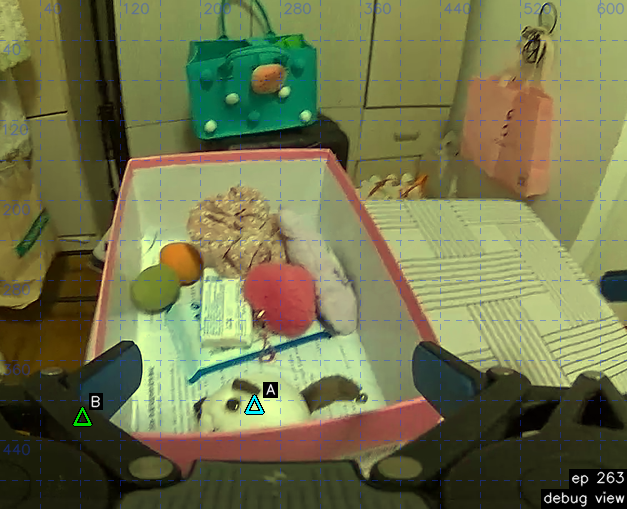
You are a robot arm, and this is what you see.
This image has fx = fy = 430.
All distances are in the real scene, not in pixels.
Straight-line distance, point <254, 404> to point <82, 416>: seventeen centimetres.
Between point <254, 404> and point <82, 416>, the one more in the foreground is point <82, 416>.
